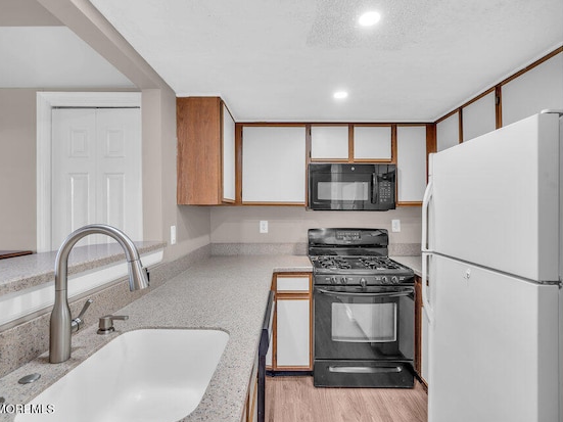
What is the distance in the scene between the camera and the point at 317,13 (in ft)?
4.56

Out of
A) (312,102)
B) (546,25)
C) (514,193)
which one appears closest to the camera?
(514,193)

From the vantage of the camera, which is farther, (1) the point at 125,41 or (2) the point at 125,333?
(1) the point at 125,41

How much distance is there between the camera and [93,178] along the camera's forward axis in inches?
101

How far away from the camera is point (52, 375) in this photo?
91 centimetres

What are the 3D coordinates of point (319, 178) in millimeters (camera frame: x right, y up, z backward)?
(326, 282, -2980)

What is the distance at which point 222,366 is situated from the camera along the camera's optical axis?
3.20 ft

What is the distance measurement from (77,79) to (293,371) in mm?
2668

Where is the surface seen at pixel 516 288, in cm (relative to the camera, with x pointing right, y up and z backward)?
(80, -26, -118)

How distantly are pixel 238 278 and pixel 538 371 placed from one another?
5.17 feet

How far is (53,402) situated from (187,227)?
1788mm

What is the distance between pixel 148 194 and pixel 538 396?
2.02 meters

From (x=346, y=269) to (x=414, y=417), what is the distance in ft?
3.41

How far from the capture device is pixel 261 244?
3366 millimetres

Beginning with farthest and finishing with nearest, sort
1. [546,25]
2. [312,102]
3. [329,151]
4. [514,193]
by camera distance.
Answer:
1. [329,151]
2. [312,102]
3. [546,25]
4. [514,193]

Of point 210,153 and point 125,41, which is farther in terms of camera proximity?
point 210,153

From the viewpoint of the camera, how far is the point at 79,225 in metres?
2.58

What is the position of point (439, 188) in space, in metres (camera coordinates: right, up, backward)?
(0.82, 0.12, -1.79)

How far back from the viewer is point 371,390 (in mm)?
2562

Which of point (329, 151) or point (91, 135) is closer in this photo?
point (91, 135)

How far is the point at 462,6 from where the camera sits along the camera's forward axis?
134 centimetres

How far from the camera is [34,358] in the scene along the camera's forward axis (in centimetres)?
101

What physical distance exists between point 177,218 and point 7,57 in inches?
54.2
